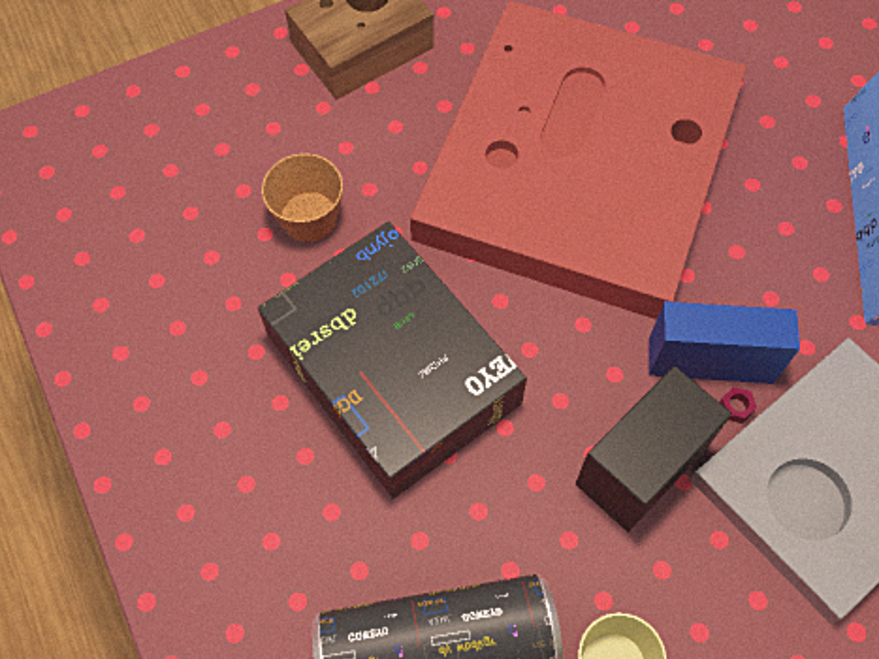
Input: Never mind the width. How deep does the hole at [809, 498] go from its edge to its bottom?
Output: approximately 12 millimetres
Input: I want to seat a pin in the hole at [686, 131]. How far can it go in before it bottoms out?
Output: approximately 26 millimetres
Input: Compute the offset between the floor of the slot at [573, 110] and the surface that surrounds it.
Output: approximately 6 millimetres
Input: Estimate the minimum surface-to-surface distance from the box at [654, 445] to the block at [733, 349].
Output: approximately 19 millimetres
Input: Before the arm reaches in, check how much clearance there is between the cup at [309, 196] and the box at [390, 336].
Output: approximately 32 millimetres
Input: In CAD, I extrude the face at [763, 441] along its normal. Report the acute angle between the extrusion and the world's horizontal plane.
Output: approximately 90°
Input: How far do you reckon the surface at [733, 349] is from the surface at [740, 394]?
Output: approximately 44 millimetres
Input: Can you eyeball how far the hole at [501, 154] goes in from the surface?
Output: approximately 10 millimetres
